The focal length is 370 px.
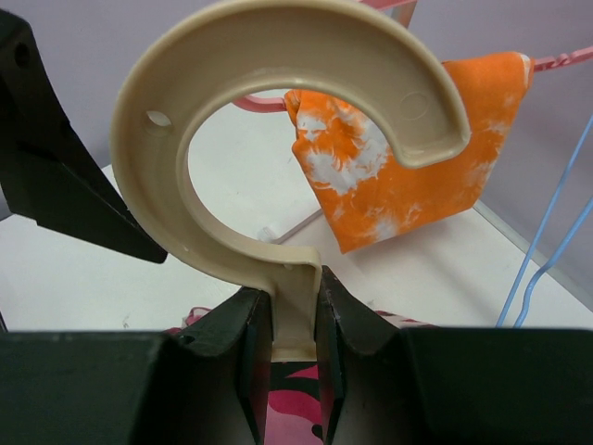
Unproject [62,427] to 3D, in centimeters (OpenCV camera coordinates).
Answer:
(-1.8, 1.7, 2.9)

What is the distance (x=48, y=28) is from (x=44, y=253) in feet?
1.080

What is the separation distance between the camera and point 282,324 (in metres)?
0.122

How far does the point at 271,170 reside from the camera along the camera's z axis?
65.9 centimetres

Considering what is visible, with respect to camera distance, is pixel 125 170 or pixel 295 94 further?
pixel 295 94

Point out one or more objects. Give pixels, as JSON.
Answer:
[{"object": "hanger", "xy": [279, 31]}]

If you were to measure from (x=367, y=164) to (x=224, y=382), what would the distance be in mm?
353

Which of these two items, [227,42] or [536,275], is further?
[536,275]

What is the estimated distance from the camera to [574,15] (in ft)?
1.284

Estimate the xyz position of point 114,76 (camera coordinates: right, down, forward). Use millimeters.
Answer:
(-291, -235, 588)

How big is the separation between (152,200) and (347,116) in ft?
0.917

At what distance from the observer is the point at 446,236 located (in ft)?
1.960

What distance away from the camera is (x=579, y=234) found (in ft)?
1.735

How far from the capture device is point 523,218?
58.9 centimetres

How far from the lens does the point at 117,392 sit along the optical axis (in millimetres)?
30

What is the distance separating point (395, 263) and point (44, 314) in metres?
0.530

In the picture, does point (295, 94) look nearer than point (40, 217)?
No

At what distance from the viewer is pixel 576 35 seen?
0.399 metres
